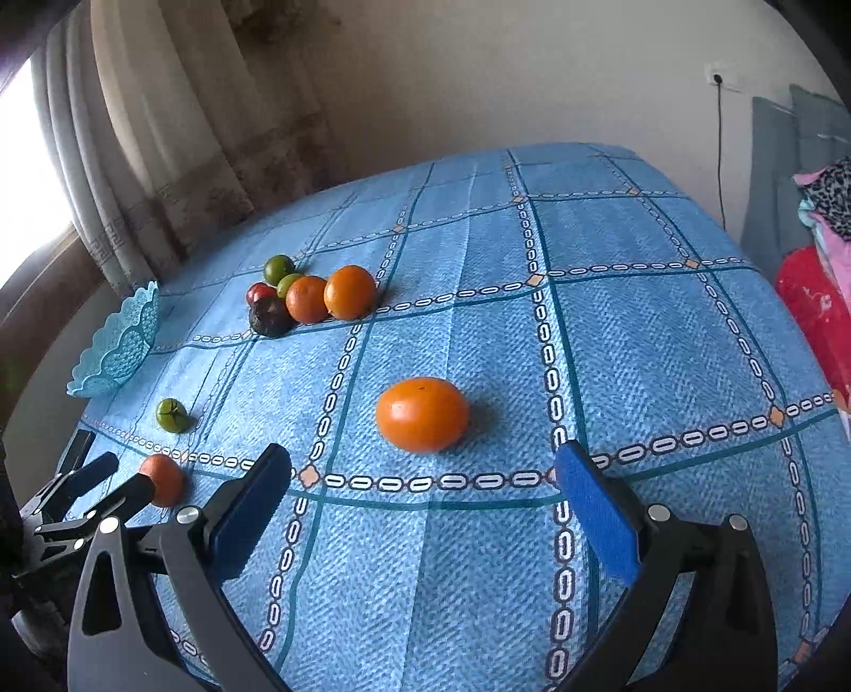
Input: What does the smooth orange fruit seen at (x=423, y=414) measure across?
Output: Around 42 mm.
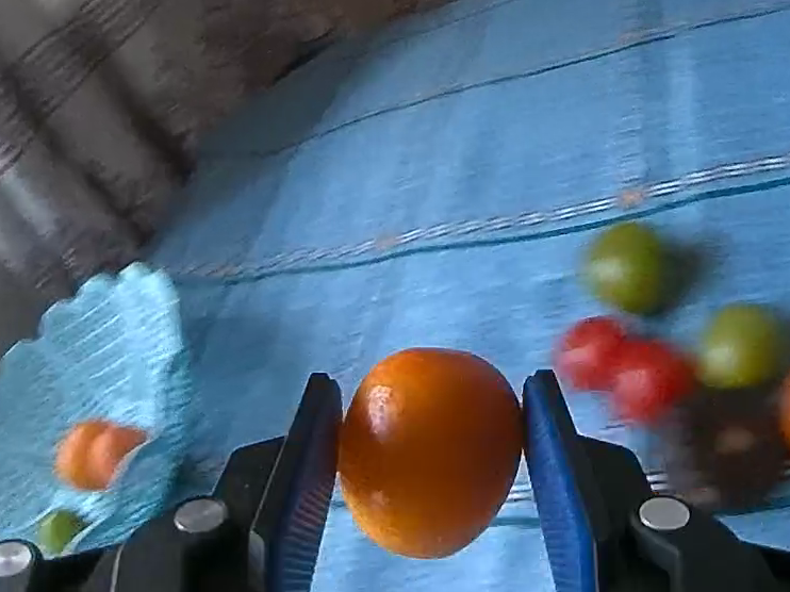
Input: What does the round orange fruit seen at (x=430, y=454) measure across?
Output: Around 33 mm.
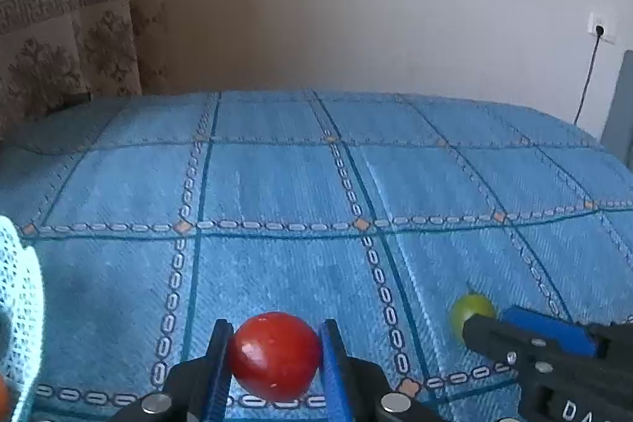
Input: What does the red tomato seen at (x=274, y=356) measure across?
Output: Around 26 mm.
